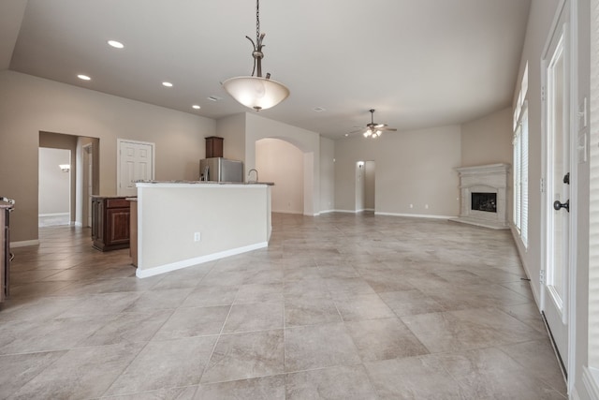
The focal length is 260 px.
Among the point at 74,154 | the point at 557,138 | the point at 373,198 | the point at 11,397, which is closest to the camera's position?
the point at 11,397

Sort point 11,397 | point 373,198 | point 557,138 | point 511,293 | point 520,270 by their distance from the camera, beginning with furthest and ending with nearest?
point 373,198
point 520,270
point 511,293
point 557,138
point 11,397

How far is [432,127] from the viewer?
894 centimetres

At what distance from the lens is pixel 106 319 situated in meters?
2.09

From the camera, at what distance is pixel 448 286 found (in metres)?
2.80

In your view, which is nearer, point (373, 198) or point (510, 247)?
point (510, 247)

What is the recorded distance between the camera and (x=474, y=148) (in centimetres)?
791

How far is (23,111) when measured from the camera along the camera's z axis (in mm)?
4719

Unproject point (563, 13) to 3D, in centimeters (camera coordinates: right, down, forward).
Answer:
(162, -114, 156)

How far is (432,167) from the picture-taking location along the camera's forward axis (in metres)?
9.03

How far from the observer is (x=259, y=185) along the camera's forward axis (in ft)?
15.0

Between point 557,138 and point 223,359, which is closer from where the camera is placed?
point 223,359

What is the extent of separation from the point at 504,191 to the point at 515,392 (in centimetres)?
701

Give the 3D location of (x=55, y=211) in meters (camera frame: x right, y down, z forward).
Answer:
(-9.09, 0.42, 9.51)

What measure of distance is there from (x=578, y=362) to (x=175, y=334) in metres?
2.33

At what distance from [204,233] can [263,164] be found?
26.5 ft

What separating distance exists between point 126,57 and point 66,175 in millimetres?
8200

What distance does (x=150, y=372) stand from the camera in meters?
1.48

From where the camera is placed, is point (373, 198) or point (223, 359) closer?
point (223, 359)

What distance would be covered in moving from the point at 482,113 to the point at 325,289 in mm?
7577

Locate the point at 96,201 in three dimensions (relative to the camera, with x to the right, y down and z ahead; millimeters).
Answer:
(-3644, 34, 4586)

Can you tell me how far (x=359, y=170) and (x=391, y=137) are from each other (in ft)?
6.41

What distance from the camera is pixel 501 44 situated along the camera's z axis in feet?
12.4
